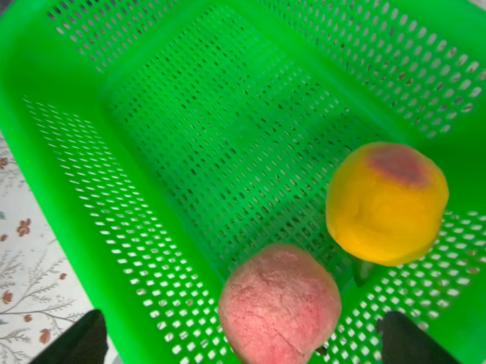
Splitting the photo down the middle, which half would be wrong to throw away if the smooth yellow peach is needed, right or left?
right
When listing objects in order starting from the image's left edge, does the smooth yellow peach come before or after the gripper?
after
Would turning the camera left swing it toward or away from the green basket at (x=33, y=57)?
toward
